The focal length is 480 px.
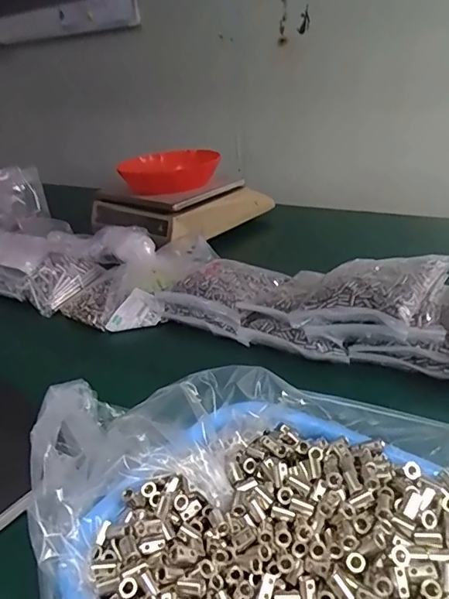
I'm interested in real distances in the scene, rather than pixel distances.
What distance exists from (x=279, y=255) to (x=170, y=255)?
1.824 feet

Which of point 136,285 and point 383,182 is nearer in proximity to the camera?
point 136,285

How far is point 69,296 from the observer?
78.8cm

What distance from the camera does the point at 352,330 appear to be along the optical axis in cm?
54.6

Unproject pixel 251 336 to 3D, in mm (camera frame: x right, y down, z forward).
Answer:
(36, 48, 621)

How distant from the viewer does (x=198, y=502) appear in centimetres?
31.2

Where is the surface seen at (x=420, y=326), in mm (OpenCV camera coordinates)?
(211, 30, 512)

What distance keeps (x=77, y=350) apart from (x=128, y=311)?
96 mm

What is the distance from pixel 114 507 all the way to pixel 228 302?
14.63 inches

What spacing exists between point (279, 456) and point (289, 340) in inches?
10.65

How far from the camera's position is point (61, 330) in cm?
74.5

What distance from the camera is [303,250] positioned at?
1.31 metres

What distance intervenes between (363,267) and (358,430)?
0.958ft

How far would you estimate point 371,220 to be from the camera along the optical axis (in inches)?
50.23

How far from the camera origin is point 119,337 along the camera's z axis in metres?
0.70

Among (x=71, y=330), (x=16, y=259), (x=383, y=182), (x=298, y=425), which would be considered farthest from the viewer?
(x=383, y=182)

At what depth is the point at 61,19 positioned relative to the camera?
221.2cm

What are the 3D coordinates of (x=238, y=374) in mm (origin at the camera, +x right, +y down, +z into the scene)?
(11, 60, 380)

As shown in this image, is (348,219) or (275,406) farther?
(348,219)

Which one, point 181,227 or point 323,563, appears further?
point 181,227

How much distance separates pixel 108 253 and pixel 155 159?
13.75 inches

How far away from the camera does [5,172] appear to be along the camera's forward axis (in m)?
1.07

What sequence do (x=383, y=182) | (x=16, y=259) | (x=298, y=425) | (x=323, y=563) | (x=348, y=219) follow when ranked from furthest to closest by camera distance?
(x=383, y=182), (x=348, y=219), (x=16, y=259), (x=298, y=425), (x=323, y=563)
